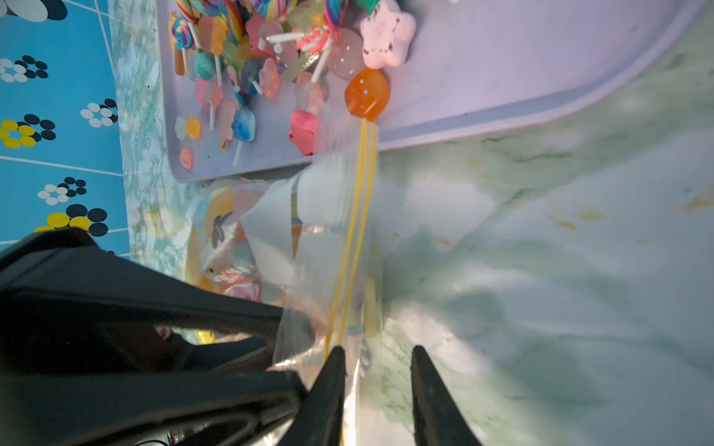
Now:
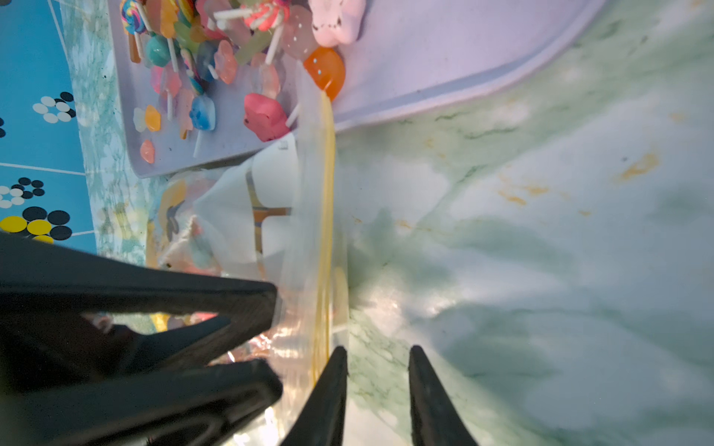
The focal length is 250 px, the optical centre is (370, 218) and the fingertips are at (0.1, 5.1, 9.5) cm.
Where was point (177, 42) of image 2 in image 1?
[223, 58]
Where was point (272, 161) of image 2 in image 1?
[318, 180]
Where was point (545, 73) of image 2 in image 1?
[603, 102]
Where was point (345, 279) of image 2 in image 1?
[378, 292]
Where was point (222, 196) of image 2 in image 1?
[267, 210]
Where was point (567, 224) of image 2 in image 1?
[620, 252]
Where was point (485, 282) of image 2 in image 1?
[529, 303]
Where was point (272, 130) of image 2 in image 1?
[315, 145]
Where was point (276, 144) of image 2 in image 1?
[321, 163]
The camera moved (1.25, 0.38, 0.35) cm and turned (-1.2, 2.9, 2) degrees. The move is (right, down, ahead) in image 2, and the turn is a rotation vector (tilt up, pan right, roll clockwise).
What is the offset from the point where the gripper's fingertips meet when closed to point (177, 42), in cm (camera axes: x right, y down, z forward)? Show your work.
Match in image 1: (223, 58)
Lens distortion: small
Without the rotation = (223, 58) rotated by (1.2, -2.9, -2) degrees = (197, 51)
Disparity in x = 197 − 177 = 20 px
Pixels from centre = 197 − 370 = -173 px
Depth = (focal length × move right − pixels from centre × move ahead) / disparity = (250 × 1.25 − (-173) × 0.35) / 20 = (312.5 − (-60.55)) / 20 = 373.05 / 20 = 18.7 cm
Right of the camera ≈ -14.6 cm
Down from the camera ≈ -12.4 cm
Offset = (right, down, depth) − fingertips = (-14.6, -12.4, 18.7) − (0.1, 5.1, 9.5) = (-14.7, -17.5, 9.2) cm
Between the fingers? no
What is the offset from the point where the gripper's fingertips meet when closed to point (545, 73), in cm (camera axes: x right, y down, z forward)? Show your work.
Match in image 1: (603, 102)
Lens distortion: small
Without the rotation = (603, 102) rotated by (1.2, -2.9, -2) degrees = (579, 93)
Disparity in x = 579 − 545 = 34 px
Pixels from centre = 579 − 370 = 209 px
Depth = (focal length × move right − pixels from centre × move ahead) / disparity = (250 × 1.25 − 209 × 0.35) / 34 = (312.5 − 73.15) / 34 = 239.35 / 34 = 7.0 cm
Right of the camera ≈ 4.9 cm
Down from the camera ≈ -3.8 cm
Offset = (right, down, depth) − fingertips = (4.9, -3.8, 7.0) − (0.1, 5.1, 9.5) = (4.8, -8.9, -2.5) cm
Between the fingers? no
